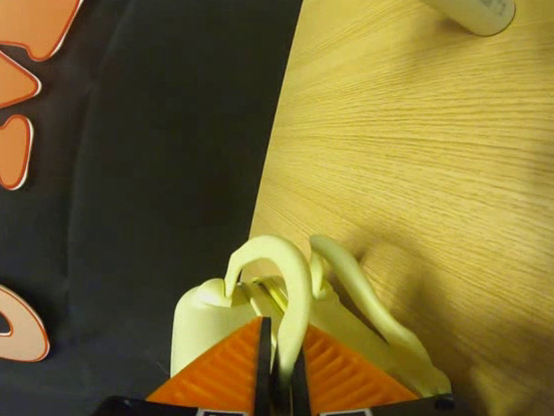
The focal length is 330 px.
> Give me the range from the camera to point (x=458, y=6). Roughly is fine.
Depth: 12 centimetres.
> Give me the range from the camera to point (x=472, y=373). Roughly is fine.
Depth: 13 centimetres.
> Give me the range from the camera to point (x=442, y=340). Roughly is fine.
Depth: 16 centimetres.
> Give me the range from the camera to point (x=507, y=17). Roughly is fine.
Depth: 12 centimetres.
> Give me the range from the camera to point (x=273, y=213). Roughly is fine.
Depth: 46 centimetres.
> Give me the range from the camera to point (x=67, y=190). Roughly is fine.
Depth: 39 centimetres.
